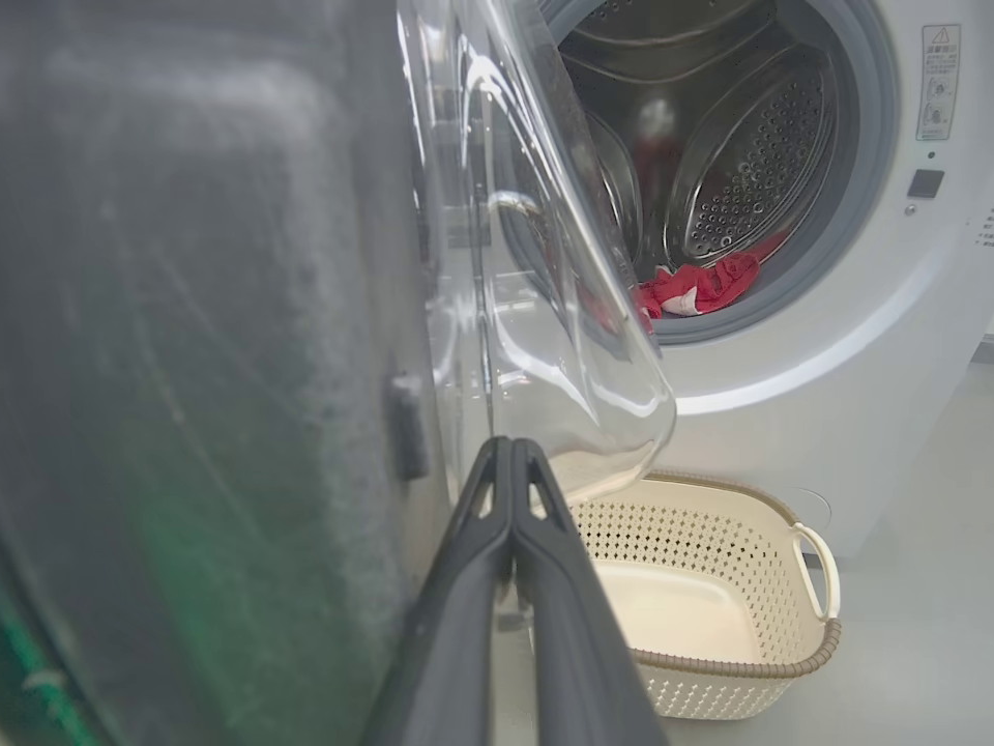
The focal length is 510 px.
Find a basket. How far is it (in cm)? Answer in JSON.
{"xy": [692, 540], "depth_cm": 62.0}
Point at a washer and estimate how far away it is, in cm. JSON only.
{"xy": [857, 125], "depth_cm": 38.9}
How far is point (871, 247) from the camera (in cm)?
44.3
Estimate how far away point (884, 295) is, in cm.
45.8
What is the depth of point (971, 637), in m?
0.572
